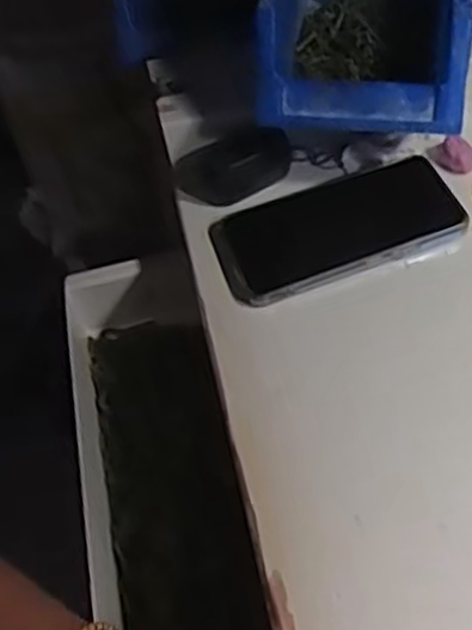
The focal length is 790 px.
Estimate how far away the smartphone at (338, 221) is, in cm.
49.5
